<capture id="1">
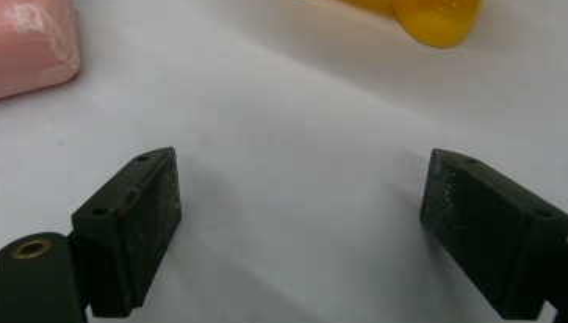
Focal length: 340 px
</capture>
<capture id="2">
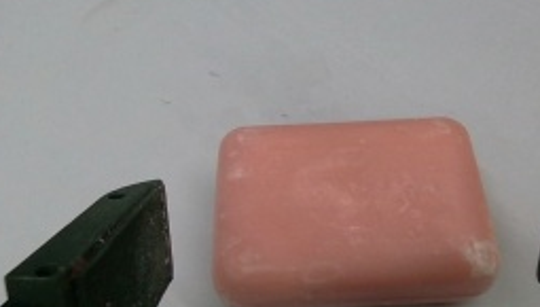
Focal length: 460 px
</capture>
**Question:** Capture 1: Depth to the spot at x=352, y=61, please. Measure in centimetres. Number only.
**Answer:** 13.2

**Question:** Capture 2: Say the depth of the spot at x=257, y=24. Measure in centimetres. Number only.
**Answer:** 21.0

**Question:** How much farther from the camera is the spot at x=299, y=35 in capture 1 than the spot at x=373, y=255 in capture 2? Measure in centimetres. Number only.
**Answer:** 2.2

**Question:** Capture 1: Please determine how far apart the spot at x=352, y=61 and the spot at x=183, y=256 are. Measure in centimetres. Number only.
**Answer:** 9.3

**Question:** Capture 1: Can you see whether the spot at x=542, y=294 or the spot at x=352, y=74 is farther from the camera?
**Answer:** spot at x=352, y=74

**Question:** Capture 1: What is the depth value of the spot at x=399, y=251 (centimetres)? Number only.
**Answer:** 10.0

